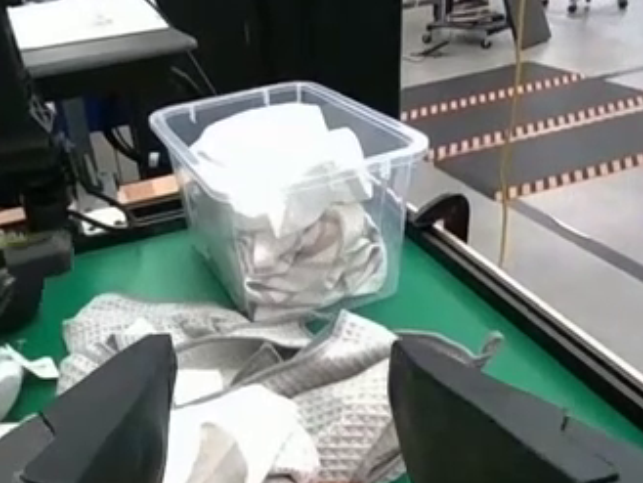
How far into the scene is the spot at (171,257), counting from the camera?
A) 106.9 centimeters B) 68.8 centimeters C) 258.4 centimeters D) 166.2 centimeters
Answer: B
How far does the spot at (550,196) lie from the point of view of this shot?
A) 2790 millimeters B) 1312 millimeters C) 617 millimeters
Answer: A
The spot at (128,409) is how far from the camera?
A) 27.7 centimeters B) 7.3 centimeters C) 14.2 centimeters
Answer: B
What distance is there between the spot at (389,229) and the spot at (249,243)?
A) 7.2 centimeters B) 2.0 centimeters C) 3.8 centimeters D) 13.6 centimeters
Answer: D
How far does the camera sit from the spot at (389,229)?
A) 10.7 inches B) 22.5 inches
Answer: B
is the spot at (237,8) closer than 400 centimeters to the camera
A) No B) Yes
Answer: B
